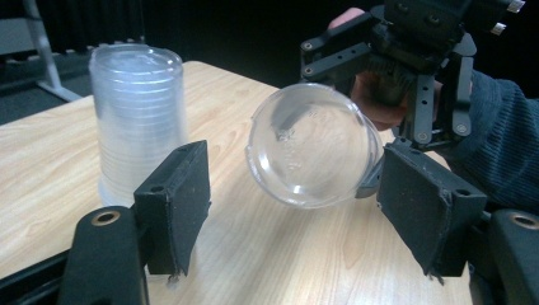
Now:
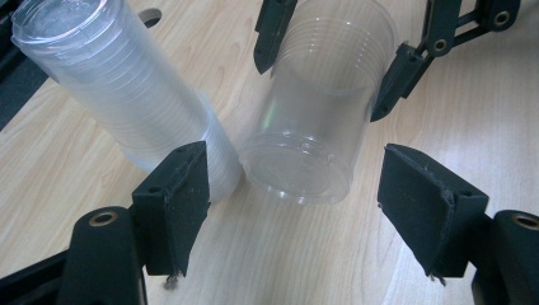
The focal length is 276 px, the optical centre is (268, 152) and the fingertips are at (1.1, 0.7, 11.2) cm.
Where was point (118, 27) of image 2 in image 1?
[172, 84]
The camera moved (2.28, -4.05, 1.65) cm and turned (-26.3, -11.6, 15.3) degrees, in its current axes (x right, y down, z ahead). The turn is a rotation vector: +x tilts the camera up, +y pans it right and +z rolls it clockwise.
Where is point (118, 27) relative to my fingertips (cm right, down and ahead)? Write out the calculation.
Same point in image 1: (172, 84)
Lens distortion: small
With the camera's turn undone = (172, 84) rotated by (26.3, 11.6, -15.3) degrees = (182, -40)
Disparity in y = -40 - 27 = -67 px
Pixels from centre = -40 - 152 = -192 px
Depth = (focal length × move down - pixels from centre × move ahead) / disparity = (276 × (-4.05) - (-192) × 1.65) / (-67) = (-1117.8 - (-316.8)) / (-67) = -801 / (-67) = 12.0 cm
Right of the camera = (x - centre x) × depth / focal length = (118 - 268) × 12.0 / 276 = -6.5 cm
Down from the camera = (y - centre y) × depth / focal length = (27 - 152) × 12.0 / 276 = -5.4 cm
Offset = (right, down, depth) - fingertips = (-6.5, -5.4, 12.0) - (1.1, 0.7, 11.2) = (-7.6, -6.1, 0.8) cm
Would closing now pinch that exact spot? no
